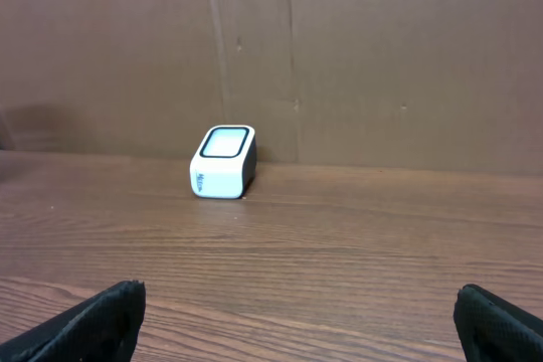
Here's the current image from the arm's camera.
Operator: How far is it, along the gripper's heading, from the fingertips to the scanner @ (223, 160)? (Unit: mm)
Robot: 409 mm.
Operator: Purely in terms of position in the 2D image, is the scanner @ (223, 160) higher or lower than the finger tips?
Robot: Higher.
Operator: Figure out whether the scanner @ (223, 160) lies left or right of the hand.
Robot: Left.
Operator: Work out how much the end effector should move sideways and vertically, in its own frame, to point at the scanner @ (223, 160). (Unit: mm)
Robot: 125 mm to the left, 115 mm down.
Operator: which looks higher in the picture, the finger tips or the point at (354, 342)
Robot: The finger tips.
